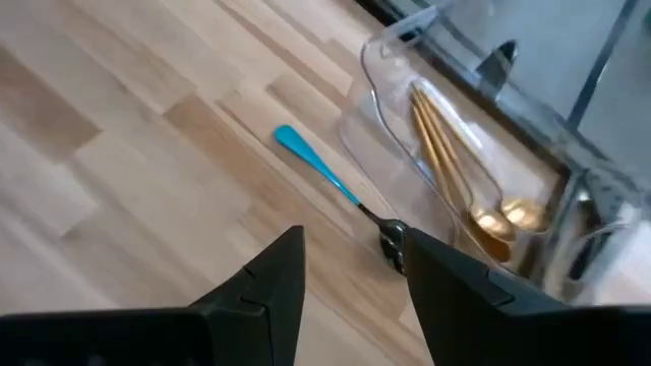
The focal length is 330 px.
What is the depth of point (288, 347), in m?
0.075
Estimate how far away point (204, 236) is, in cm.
28.0
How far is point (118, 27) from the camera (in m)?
0.322
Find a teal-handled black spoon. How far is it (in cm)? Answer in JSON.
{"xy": [392, 227], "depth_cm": 32.3}
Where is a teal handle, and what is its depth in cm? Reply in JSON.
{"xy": [288, 137], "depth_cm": 32.8}
